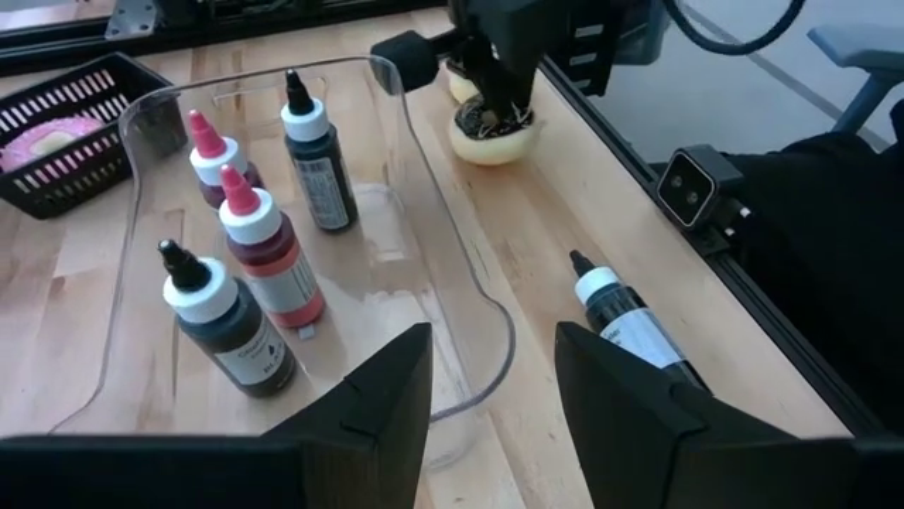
> Which side edge of the image is the white cap at (x=202, y=304) close to, left or right?
left
> If this photo were flipped horizontally, would the dark dropper bottle at (x=623, y=320) appear on the right or left side of the gripper?
left
> Splitting the image with a vertical line between the dark dropper bottle at (x=623, y=320) and the white cap at (x=202, y=304), is the dark dropper bottle at (x=623, y=320) in the left or right part?
right
